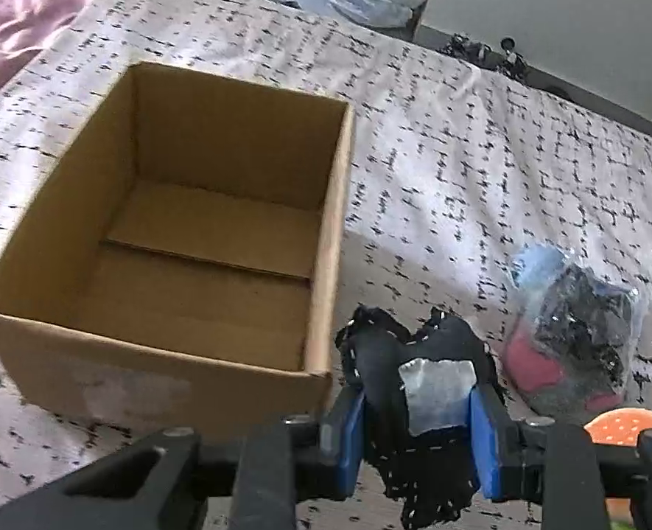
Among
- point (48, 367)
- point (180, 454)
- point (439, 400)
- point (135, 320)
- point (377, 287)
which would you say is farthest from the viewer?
point (377, 287)

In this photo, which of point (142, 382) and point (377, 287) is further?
point (377, 287)

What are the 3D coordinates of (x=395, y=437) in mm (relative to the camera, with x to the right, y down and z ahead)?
(17, 45, 137)

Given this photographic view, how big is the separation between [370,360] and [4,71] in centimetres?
47.8

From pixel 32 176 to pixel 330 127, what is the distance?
22.2cm

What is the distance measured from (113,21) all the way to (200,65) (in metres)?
0.126

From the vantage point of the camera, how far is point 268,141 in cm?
34.8

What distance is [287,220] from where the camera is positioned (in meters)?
0.376

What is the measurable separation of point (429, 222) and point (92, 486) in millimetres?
370

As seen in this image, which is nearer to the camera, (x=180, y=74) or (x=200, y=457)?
(x=200, y=457)

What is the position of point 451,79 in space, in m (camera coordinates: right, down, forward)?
(0.130, -0.200, 0.557)

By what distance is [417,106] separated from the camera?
520 mm

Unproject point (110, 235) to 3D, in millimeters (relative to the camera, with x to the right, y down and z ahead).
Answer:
(-141, -19, 338)

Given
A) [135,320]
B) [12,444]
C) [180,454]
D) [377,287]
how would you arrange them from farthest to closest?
[377,287] → [135,320] → [12,444] → [180,454]

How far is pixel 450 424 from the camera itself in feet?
0.450

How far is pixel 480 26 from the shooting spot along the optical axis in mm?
1422

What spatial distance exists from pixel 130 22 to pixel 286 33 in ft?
0.547

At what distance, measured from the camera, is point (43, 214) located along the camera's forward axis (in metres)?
0.244

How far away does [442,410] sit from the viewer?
138 mm

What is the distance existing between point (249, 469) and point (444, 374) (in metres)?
0.074

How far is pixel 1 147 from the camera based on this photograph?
371mm

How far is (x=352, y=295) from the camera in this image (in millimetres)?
352

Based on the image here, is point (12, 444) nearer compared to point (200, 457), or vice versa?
point (200, 457)
